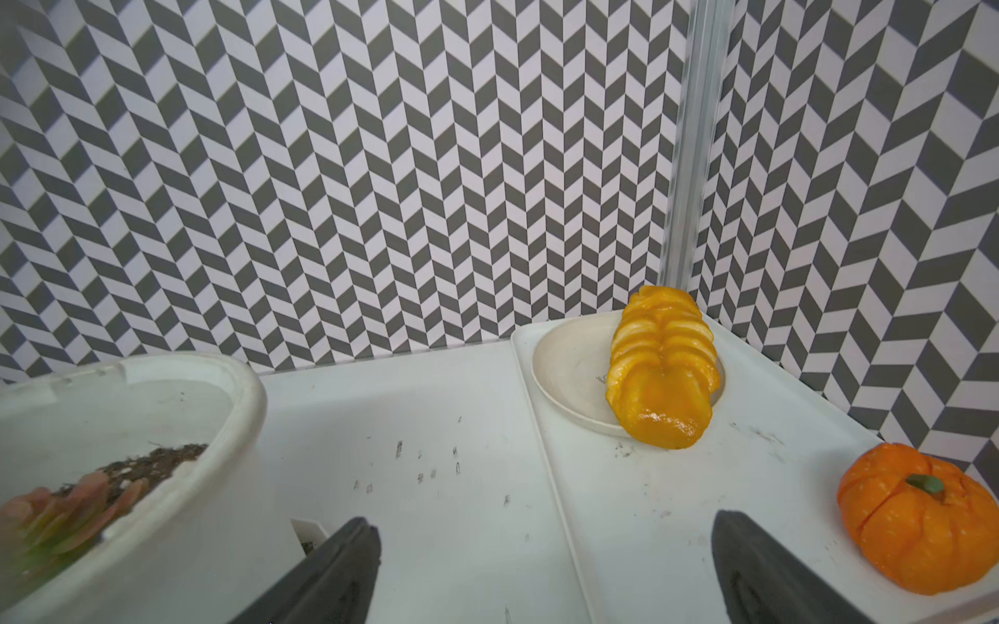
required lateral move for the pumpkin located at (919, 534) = right
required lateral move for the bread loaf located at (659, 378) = right
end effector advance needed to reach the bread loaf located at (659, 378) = 173 mm
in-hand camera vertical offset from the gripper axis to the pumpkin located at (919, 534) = down by 97 mm
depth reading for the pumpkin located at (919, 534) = 195 mm
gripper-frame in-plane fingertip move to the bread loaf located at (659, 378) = right by 110 mm; down by 74 mm
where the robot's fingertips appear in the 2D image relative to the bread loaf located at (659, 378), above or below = below
